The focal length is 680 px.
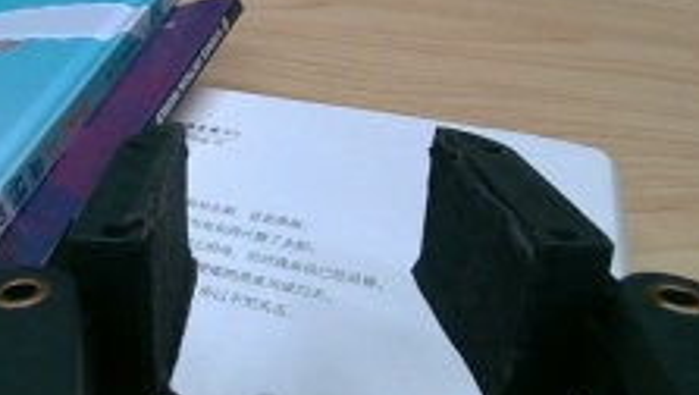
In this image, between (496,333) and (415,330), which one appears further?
(415,330)

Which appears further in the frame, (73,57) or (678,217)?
(678,217)

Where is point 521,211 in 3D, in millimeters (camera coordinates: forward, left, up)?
(80, -19, -1)

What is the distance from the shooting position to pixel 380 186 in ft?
0.585

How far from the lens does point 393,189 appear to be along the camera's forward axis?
17.8cm

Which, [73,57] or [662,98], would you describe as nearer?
[73,57]

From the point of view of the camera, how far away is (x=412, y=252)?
16.4cm

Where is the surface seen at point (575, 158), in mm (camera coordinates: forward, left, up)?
(192, -59, 11)

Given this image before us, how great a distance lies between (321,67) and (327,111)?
86 mm

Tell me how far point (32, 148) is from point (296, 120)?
7.3 centimetres

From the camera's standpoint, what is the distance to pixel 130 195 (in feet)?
0.256

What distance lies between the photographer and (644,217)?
23.2 centimetres

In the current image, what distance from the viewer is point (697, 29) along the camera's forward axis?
316 mm

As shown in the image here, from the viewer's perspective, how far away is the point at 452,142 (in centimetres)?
9.8

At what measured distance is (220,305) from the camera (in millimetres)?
149

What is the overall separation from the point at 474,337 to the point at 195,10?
0.163m

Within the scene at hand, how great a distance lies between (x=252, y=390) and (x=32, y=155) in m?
0.079

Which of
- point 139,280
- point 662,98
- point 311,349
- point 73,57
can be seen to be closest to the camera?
point 139,280

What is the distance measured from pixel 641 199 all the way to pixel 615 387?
0.179 metres

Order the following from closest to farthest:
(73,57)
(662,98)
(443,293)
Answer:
(443,293)
(73,57)
(662,98)

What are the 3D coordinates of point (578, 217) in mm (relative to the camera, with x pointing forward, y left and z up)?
(80, -25, -2)

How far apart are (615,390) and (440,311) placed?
29 millimetres

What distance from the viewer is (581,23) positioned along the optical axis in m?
0.316
